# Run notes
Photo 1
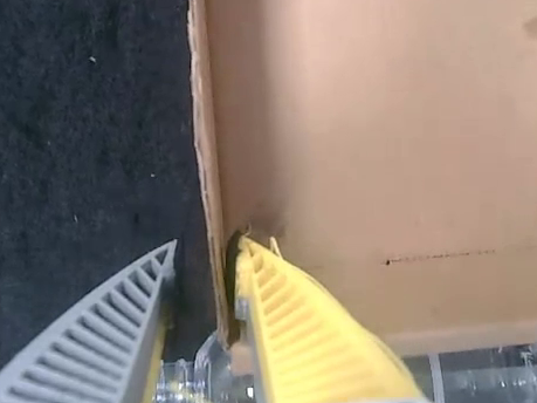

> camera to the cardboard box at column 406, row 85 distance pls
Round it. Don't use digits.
seventeen centimetres
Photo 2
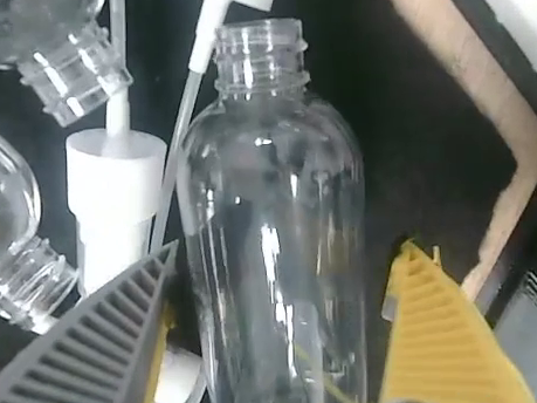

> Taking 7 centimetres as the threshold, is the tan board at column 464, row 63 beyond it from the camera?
yes
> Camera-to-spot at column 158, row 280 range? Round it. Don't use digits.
twelve centimetres
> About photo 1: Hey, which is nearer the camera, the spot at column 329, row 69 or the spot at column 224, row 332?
the spot at column 224, row 332
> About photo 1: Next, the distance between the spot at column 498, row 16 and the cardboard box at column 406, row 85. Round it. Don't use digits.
three centimetres
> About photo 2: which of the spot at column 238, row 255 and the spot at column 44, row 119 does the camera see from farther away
the spot at column 44, row 119
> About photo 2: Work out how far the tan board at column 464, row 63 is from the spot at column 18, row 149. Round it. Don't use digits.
twelve centimetres
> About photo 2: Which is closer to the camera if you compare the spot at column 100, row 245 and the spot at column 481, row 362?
the spot at column 481, row 362
